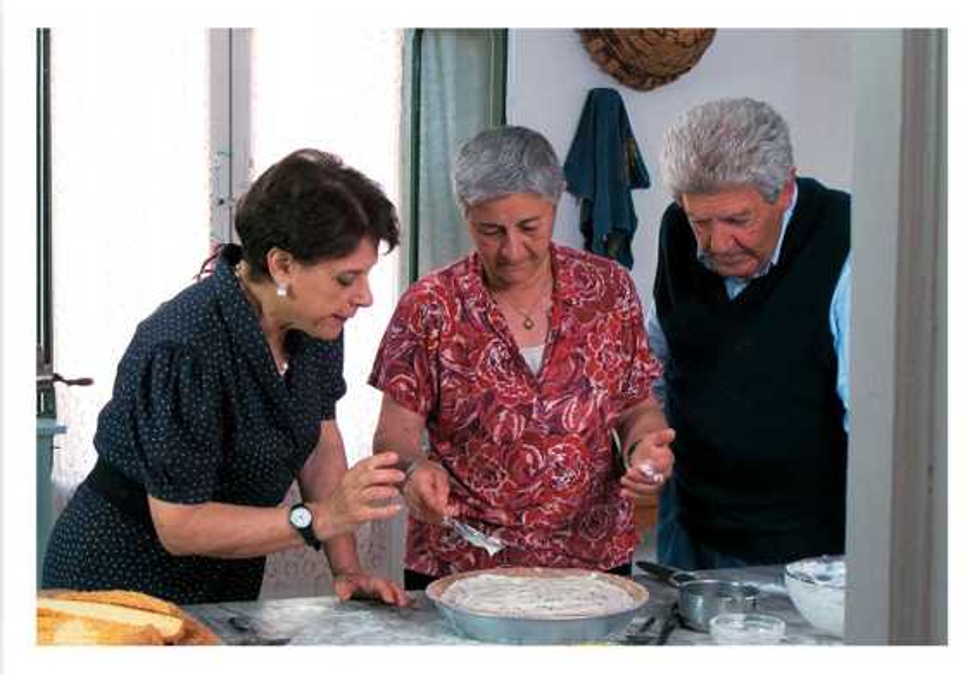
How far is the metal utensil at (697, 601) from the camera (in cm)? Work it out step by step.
Endpoints: (637, 567), (759, 595)
Physical size ≈ 19.7 cm
Apparent size = √((759 − 637)² + (595 − 567)²) = 125 px
Focal length ≈ 1170 px
Depth = focal length × physical size / apparent size = 1170 × 19.7 / 125 = 184.4 cm
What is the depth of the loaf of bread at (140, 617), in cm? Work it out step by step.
Endpoints: (36, 638), (220, 638)
Physical size ≈ 24.7 cm
Apparent size = 220 − 36 = 184 px
Depth = focal length × physical size / apparent size = 1170 × 24.7 / 184 = 157.1 cm
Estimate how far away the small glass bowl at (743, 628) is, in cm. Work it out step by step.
Endpoints: (708, 628), (786, 628)
Physical size ≈ 11.4 cm
Apparent size = 786 − 708 = 78 px
Depth = focal length × physical size / apparent size = 1170 × 11.4 / 78 = 171.0 cm
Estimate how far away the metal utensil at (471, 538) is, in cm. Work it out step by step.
Endpoints: (446, 518), (502, 551)
Physical size ≈ 12.0 cm
Apparent size = √((502 − 446)² + (551 − 518)²) = 65 px
Depth = focal length × physical size / apparent size = 1170 × 12.0 / 65 = 216.0 cm
